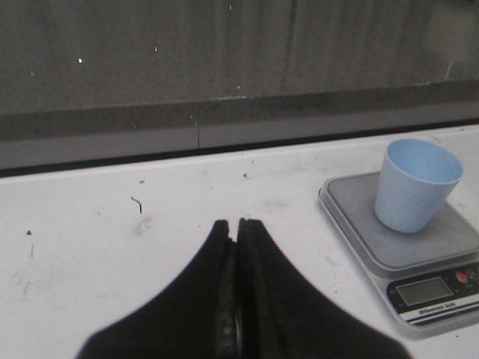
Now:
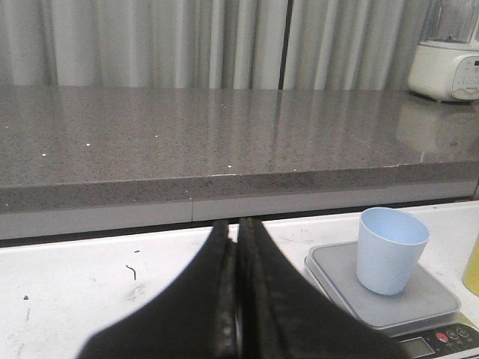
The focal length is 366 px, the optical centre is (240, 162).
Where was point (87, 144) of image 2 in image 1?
[80, 60]
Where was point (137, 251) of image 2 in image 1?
[142, 182]
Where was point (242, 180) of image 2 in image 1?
[252, 104]
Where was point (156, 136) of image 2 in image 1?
[156, 49]
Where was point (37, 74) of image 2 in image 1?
out of view
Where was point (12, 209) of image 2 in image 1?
[3, 137]
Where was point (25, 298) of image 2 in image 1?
[28, 233]
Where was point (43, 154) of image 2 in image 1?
[31, 73]
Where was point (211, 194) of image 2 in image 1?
[218, 119]
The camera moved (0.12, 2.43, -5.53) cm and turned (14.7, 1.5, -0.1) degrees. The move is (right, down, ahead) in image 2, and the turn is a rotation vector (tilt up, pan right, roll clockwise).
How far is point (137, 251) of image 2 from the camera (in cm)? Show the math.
In image 1: (142, 182)
Lens distortion: small
Corrected for the turn = (142, 182) rotated by (-14.7, -1.5, 0.1) degrees = (126, 280)
Shift in y = 280 - 251 = 29 px
Pixels from centre = 280 - 162 = 118 px
Depth = (focal length * move down - pixels from centre * move ahead) / shift = (366 * 2.43 - 118 * (-5.53)) / 29 = (889.38 - (-652.54)) / 29 = 1541.92 / 29 = 53.2 cm
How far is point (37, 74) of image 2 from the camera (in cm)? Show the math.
In image 1: out of view, so can't triangulate
Depth ~ 105.3 cm
